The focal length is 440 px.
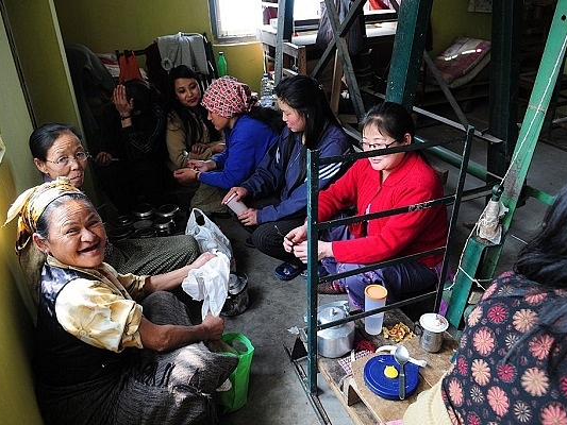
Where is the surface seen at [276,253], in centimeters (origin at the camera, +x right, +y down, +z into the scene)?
(-5, 28, 306)

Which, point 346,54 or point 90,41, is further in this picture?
point 90,41

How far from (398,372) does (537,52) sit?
21.1 feet

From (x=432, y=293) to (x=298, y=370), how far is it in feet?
2.65

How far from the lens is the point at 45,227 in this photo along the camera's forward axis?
5.37 ft

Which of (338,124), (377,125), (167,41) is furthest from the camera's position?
(167,41)

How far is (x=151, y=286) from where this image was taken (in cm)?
227

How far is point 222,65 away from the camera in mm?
5391

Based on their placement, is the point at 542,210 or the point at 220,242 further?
the point at 542,210

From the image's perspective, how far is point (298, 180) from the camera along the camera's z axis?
9.80 feet

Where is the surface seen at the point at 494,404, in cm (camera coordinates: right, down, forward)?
(47, 43, 97)

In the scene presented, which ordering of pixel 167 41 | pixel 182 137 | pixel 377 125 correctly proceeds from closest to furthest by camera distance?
pixel 377 125 < pixel 182 137 < pixel 167 41

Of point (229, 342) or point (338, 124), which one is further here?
point (338, 124)

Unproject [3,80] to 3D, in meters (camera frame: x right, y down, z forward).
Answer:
(-1.39, -0.66, 2.19)

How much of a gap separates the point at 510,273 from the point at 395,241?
106 centimetres

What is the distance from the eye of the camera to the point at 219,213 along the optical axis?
12.5 feet

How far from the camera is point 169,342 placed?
70.6 inches

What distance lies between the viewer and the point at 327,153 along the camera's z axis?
9.00ft

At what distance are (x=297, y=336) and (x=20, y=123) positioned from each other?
1.92 m

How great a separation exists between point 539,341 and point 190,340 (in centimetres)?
139

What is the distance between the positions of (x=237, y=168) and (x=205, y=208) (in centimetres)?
59

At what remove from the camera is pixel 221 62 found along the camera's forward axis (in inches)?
212

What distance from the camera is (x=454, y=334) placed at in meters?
2.23
